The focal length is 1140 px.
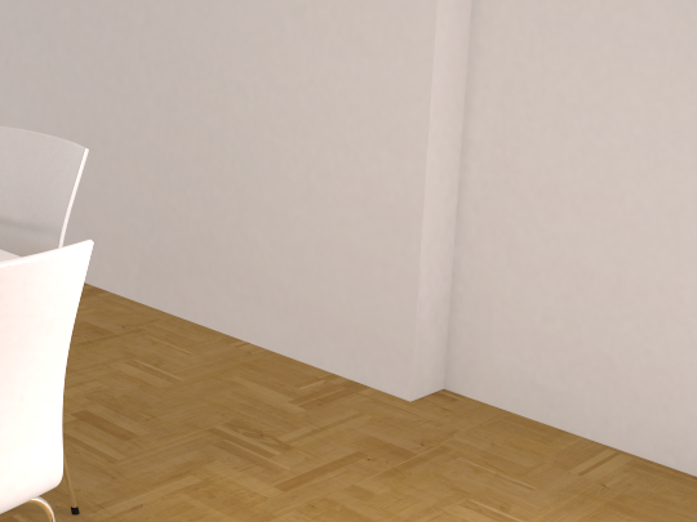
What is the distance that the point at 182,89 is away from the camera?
14.3 feet

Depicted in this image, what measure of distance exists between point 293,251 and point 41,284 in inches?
89.3

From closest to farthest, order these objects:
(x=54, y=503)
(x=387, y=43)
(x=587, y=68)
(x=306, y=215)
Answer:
(x=54, y=503)
(x=587, y=68)
(x=387, y=43)
(x=306, y=215)

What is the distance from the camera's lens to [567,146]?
3474 mm

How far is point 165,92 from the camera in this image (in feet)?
14.5

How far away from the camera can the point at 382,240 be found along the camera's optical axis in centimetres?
379

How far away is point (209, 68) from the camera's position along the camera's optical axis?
424 cm

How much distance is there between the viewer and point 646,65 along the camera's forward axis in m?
3.26

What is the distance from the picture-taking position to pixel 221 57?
4.18m

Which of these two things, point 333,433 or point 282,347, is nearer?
point 333,433

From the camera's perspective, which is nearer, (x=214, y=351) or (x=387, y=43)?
(x=387, y=43)

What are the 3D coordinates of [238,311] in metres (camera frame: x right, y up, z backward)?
(-0.41, -0.19, -4.33)

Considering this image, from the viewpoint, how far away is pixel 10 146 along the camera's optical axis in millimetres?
3017

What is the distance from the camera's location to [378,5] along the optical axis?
12.0 feet

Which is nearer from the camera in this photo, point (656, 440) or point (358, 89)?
point (656, 440)

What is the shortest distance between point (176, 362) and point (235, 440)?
0.69m

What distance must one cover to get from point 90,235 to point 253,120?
1.14 m

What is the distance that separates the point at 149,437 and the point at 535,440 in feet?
3.83

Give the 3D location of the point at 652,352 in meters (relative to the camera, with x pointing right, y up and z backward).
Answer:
(0.90, -0.27, -3.39)

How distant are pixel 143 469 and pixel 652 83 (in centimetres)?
180

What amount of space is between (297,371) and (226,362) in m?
0.26

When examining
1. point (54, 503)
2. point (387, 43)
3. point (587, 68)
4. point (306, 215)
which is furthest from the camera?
point (306, 215)

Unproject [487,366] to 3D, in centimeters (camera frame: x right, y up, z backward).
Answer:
(46, -35, -381)
